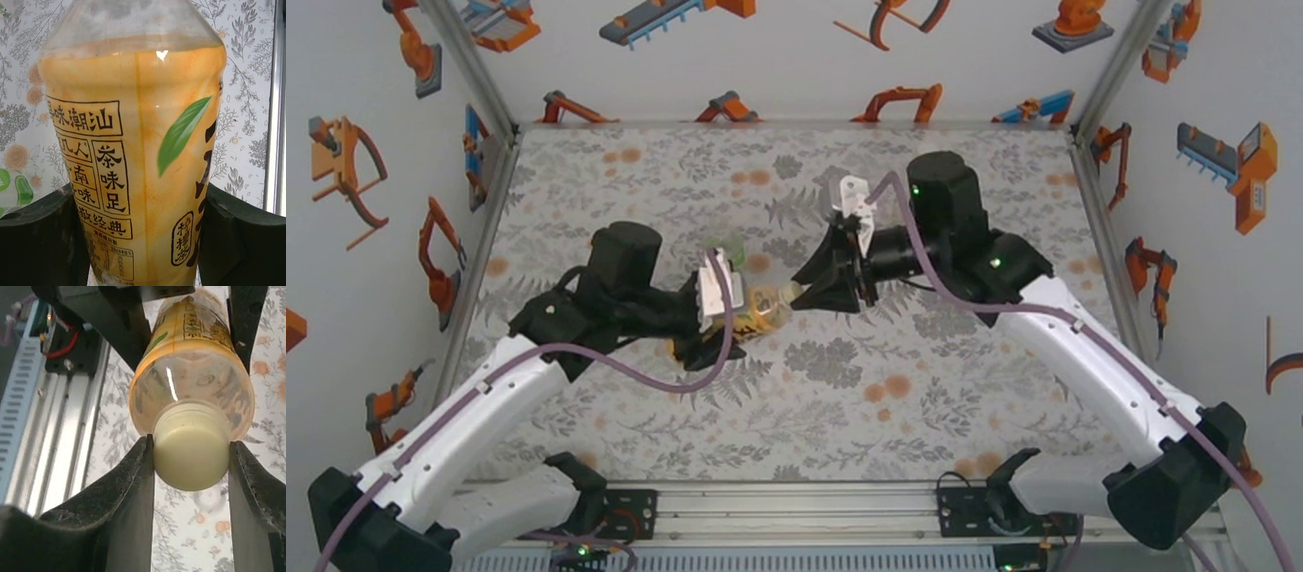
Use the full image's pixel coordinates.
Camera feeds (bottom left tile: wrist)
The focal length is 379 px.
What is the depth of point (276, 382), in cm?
49.6
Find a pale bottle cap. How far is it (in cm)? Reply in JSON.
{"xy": [190, 451], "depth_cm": 13.7}
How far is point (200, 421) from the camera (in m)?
0.138
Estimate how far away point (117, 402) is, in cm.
49.4
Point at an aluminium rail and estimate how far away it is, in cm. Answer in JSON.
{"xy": [34, 421], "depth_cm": 48.8}
